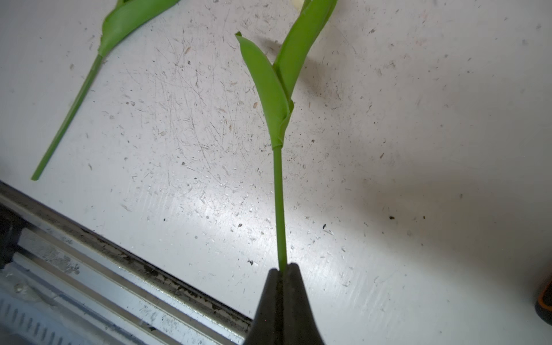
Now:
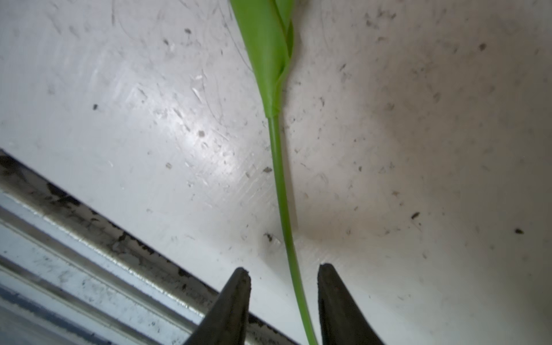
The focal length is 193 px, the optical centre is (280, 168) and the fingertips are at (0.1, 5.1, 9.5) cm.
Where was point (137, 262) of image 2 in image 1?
[188, 300]
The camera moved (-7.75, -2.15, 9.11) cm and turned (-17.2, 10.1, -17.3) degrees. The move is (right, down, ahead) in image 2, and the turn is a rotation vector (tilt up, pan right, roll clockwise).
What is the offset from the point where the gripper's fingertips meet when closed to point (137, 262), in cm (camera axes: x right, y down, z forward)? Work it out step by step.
Match in image 1: (188, 300)
Lens distortion: small, but non-square pixels can throw off triangulation
Depth ≈ 11.9 cm
Right of the camera ≈ -8.9 cm
Down from the camera ≈ 5.4 cm
Offset = (right, down, depth) - fingertips = (-8.9, 5.4, 11.9) - (0.1, 5.1, 9.5) = (-9.0, 0.3, 2.4) cm
Would the fingertips close on that exact spot? no
